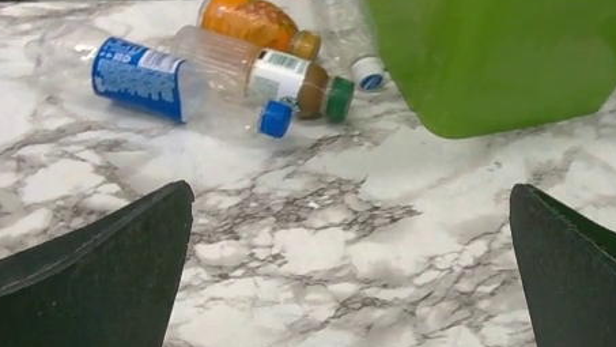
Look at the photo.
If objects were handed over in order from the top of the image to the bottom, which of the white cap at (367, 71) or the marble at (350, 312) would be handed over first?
The white cap.
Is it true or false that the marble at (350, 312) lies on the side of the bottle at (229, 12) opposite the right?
False.
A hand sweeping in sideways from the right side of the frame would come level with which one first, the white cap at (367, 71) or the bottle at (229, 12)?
The white cap.
